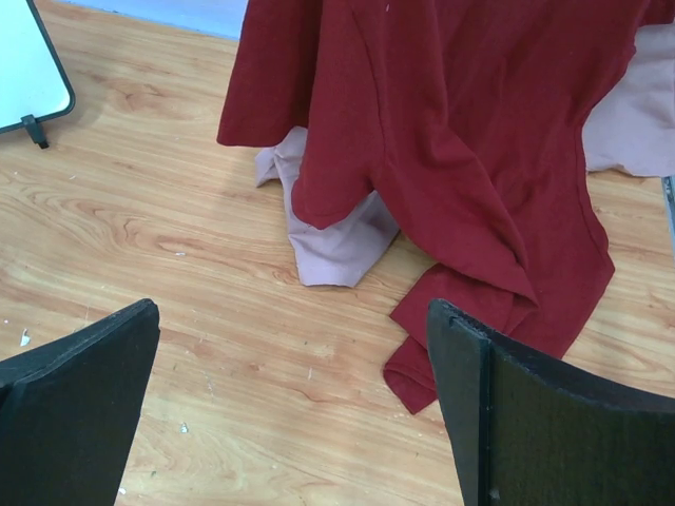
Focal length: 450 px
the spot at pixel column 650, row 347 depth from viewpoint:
46.6 cm
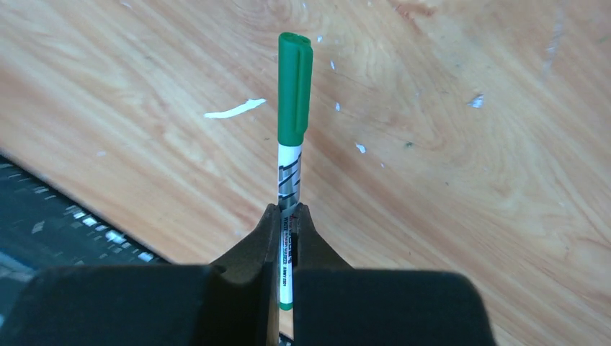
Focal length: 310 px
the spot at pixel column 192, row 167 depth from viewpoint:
18.0 cm
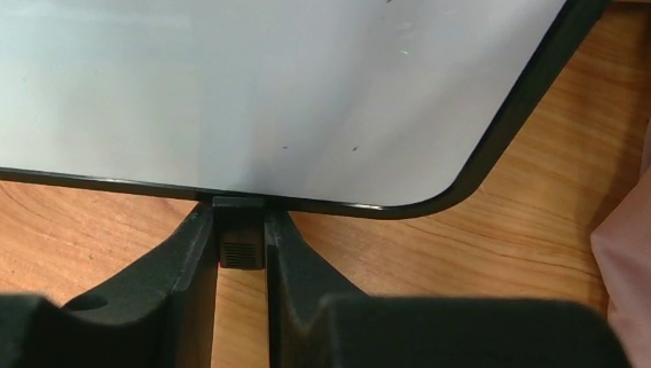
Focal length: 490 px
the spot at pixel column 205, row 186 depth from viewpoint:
13.0 cm
